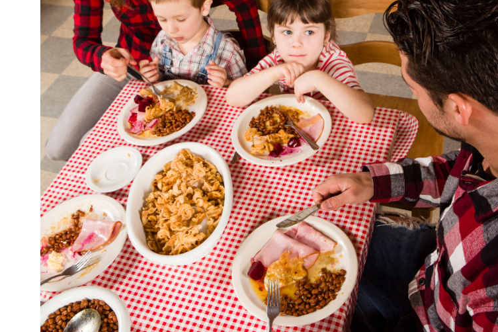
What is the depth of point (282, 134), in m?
1.40
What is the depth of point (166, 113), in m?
1.49
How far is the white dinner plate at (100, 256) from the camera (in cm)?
119.6
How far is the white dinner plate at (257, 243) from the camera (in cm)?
105.0
